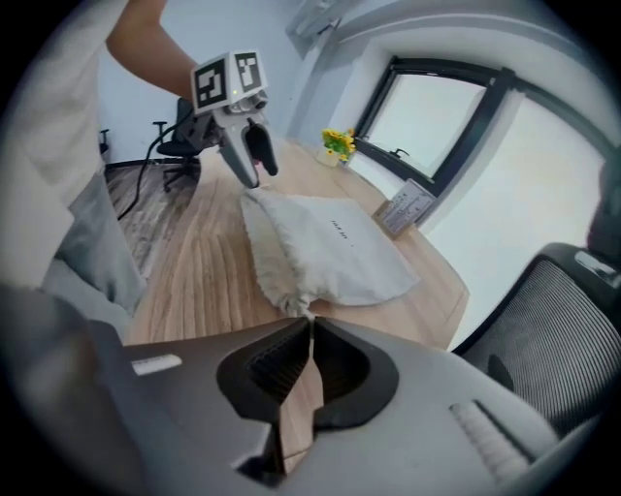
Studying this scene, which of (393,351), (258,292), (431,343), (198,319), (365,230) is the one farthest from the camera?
(365,230)

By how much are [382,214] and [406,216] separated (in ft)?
0.211

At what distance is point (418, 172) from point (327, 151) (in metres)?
0.581

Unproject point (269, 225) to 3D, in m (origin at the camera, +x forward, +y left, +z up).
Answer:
(0.205, 0.063, 0.030)

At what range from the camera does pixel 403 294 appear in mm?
214

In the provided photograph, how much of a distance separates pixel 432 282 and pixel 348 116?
135.4 cm

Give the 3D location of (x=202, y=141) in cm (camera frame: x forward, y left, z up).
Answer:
(16.8, 17.3, 16.3)

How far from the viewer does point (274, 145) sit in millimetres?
613

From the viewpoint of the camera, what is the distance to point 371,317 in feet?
0.549

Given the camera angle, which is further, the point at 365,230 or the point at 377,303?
the point at 365,230

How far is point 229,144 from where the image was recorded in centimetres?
15.6

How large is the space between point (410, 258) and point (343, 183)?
35.8cm

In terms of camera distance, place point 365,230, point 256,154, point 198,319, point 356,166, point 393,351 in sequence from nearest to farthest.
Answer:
point 393,351
point 198,319
point 256,154
point 365,230
point 356,166

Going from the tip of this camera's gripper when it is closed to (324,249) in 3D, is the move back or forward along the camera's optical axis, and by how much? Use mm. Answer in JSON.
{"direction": "forward", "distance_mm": 102}

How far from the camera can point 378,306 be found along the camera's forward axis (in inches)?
7.15

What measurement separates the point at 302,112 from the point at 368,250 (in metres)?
1.906

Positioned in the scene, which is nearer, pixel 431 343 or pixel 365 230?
pixel 431 343

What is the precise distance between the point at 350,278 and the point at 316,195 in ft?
0.800

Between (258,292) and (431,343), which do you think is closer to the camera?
(258,292)

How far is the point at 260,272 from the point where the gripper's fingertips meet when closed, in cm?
7.5

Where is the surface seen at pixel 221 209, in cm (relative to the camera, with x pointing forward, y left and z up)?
(20.5, 14.3, 5.6)

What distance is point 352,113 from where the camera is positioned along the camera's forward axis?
0.954m

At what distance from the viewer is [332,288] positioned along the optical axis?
16.6 cm

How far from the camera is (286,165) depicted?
1.498 feet

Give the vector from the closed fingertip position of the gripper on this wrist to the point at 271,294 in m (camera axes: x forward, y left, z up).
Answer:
(0.039, 0.036, 0.001)

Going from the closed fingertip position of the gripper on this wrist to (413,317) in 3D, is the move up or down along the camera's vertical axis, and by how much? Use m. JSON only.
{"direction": "down", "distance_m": 0.060}

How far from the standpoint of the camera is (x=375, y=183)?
102.4 centimetres
